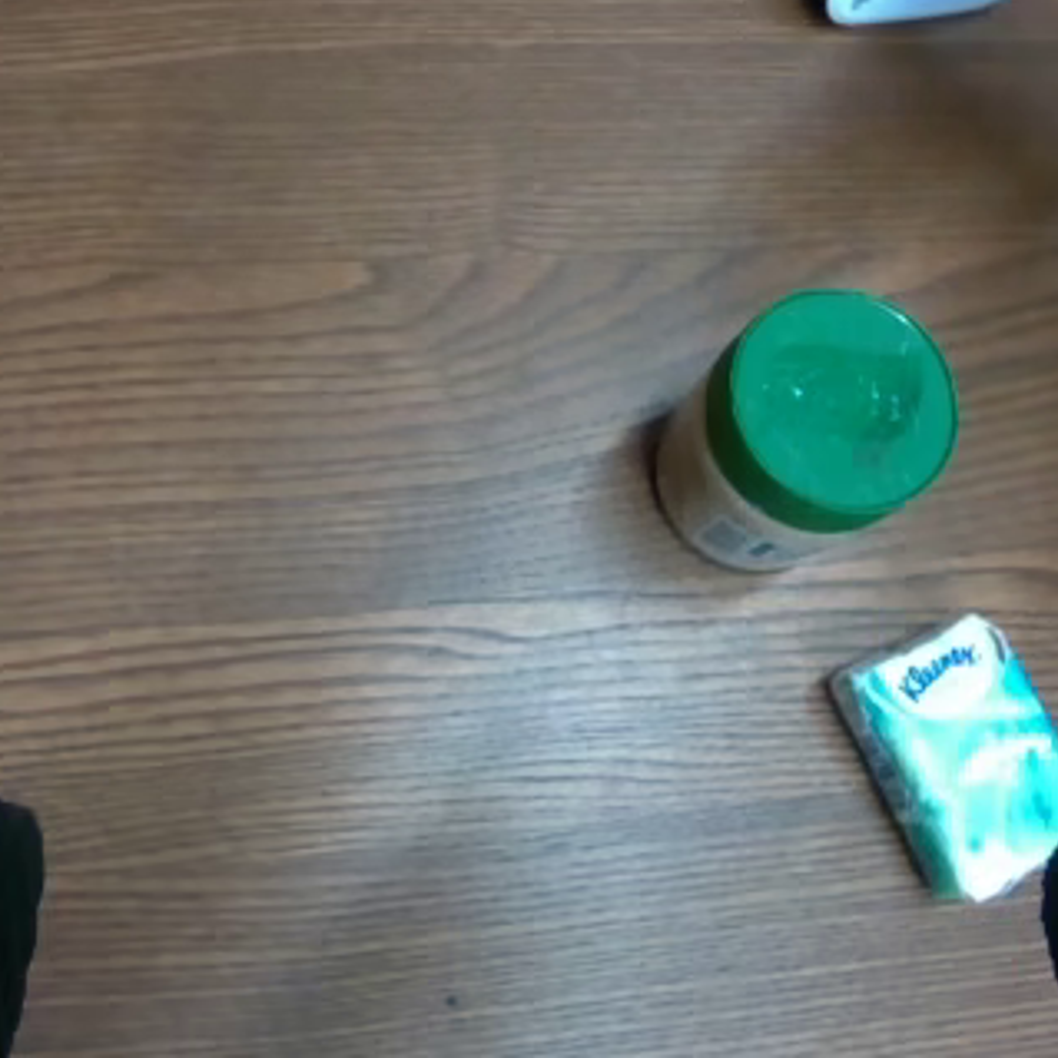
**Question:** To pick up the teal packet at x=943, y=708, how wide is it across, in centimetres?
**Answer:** Best guess: 5.5 cm.

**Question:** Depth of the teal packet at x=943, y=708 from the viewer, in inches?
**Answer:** It's 12.9 in away.

